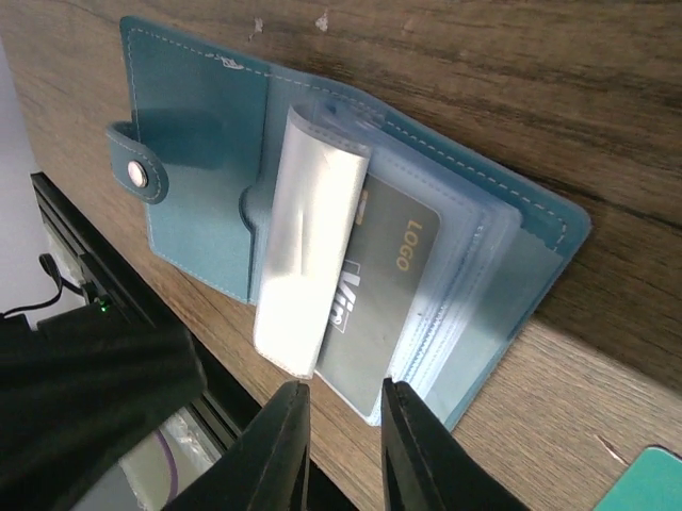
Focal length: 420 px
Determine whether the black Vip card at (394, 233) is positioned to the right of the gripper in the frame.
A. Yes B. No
A
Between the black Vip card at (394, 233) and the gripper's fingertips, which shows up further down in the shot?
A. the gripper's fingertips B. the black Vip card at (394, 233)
A
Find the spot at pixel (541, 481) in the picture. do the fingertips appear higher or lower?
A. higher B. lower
A
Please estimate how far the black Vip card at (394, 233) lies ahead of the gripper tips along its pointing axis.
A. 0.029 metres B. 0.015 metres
A
